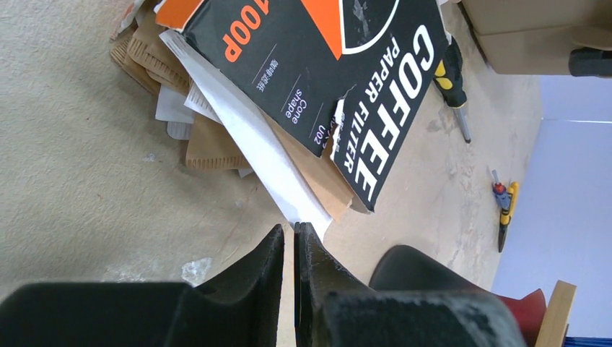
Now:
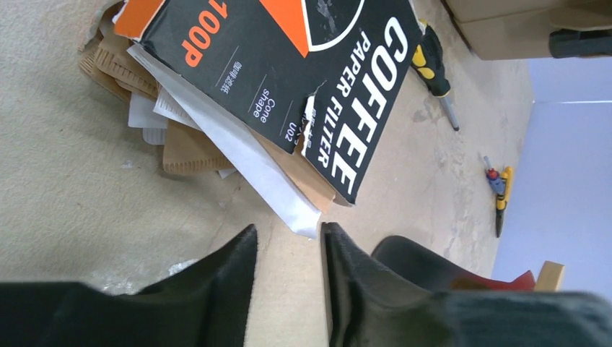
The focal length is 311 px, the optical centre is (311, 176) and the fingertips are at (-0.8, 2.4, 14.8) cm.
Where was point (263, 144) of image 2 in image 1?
[287, 146]
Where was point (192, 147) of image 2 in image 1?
[213, 144]
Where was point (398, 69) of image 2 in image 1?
[424, 77]
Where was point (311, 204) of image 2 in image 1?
[323, 209]
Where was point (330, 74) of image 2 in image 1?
[360, 79]
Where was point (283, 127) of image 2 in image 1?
[313, 129]
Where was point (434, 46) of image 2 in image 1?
[455, 57]
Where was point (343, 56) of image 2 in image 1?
[373, 60]
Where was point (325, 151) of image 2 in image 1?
[350, 156]
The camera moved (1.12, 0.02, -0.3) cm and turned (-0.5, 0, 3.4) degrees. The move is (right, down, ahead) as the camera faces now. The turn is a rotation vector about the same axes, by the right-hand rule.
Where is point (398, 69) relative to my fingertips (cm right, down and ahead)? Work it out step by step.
In image 1: (424, 77)
Lens distortion: small
With the camera's turn undone = (424, 77) rotated by (0.5, 0, -3.4) degrees = (418, 67)
Parallax in x = 418 − 398 = 20 px
Pixels from centre = 418 − 311 = 107 px
Depth = (focal length × move right − pixels from centre × move ahead) / parallax = (311 × 1.12 − 107 × (-0.3)) / 20 = (348.32 − (-32.1)) / 20 = 380.42 / 20 = 19.0 cm
Right of the camera = (x − centre x) × depth / focal length = (398 − 311) × 19.0 / 311 = 5.3 cm
Down from the camera = (y − centre y) × depth / focal length = (69 − 176) × 19.0 / 311 = -6.5 cm
Offset = (right, down, depth) − fingertips = (5.3, -6.5, 19.0) − (-0.8, 2.4, 14.8) = (6.1, -8.9, 4.2) cm
Between the fingers? no
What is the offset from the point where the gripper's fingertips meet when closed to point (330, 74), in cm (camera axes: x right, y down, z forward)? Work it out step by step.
In image 1: (360, 79)
Lens distortion: small
With the camera's turn undone = (360, 79) rotated by (0.5, 0, -3.4) degrees = (354, 73)
Parallax in x = 354 − 330 = 24 px
Pixels from centre = 354 − 311 = 43 px
Depth = (focal length × move right − pixels from centre × move ahead) / parallax = (311 × 1.12 − 43 × (-0.3)) / 24 = (348.32 − (-12.9)) / 24 = 361.22 / 24 = 15.1 cm
Right of the camera = (x − centre x) × depth / focal length = (330 − 311) × 15.1 / 311 = 0.9 cm
Down from the camera = (y − centre y) × depth / focal length = (74 − 176) × 15.1 / 311 = -5.0 cm
Offset = (right, down, depth) − fingertips = (0.9, -5.0, 15.1) − (-0.8, 2.4, 14.8) = (1.7, -7.4, 0.3) cm
Between the fingers? no
